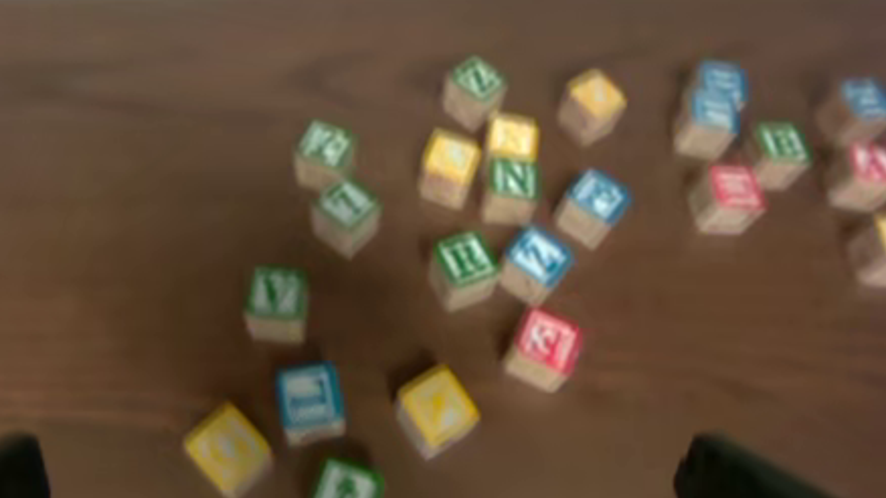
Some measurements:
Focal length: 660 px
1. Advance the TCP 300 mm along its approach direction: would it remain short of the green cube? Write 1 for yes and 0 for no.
0
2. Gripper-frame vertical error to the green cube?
175 mm down
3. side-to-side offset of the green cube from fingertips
6 mm left
